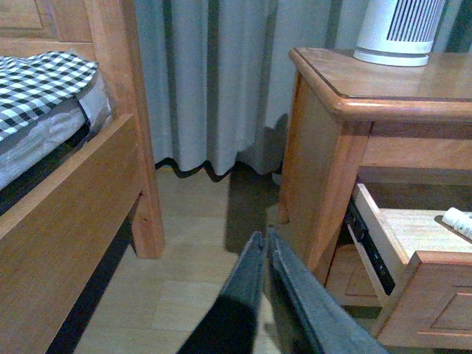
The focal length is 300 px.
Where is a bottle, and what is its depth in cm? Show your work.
Position in the image: (459, 222)
Endpoints: (456, 230), (465, 214)
Apparent size = √((465 − 456)² + (230 − 214)²) = 18 px
Physical size ≈ 2.3 cm
Depth = focal length × physical size / apparent size = 300 × 2.3 / 18 = 38.3 cm
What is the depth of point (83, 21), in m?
0.45
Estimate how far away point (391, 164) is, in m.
0.39
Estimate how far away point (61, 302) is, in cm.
33.7
